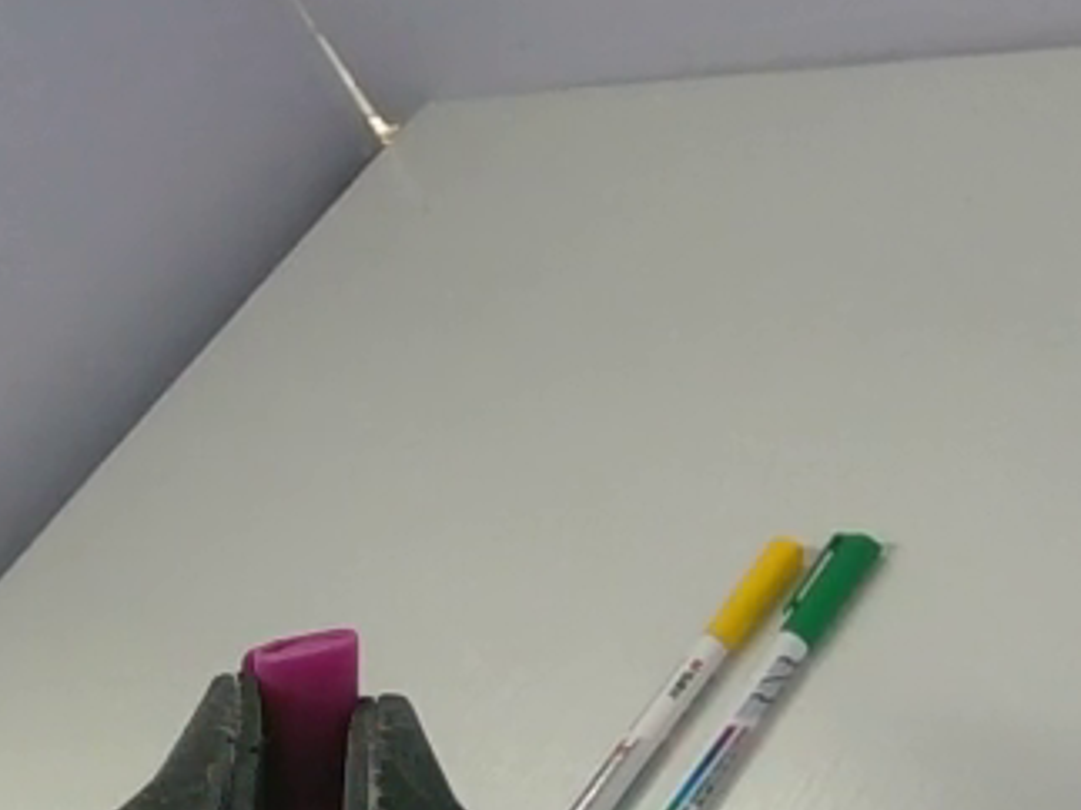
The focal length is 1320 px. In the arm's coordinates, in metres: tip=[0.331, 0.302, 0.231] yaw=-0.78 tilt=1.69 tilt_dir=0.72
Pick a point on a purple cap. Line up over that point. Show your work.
Purple cap: at (306, 671)
Where the gripper would land: (352, 708)
Error right in the image ≈ 0.002 m
Error up in the image ≈ -0.005 m, after correcting for the viewing angle (in raw pixels, the point is above the landing spot)
Image right, in the arm's axes = (cos(yaw), sin(yaw)) = (cos(-0.78), sin(-0.78)) = (0.711, -0.703)
Image up, in the arm's axes = (-sin(yaw), cos(yaw)) = (0.703, 0.711)
Move = error right × image right + error up × image up = 0.002 × (0.711, -0.703) + (-0.005) × (0.703, 0.711) = (-0.002, -0.005) m
New position = tip + move = (0.331, 0.302) + (-0.002, -0.005) = (0.329, 0.297) m
Distance to move = √((-0.002)² + (-0.005)²) = 0.005 m
Already lined up (within 0.02 m)? 0.005 < 0.02, so yes
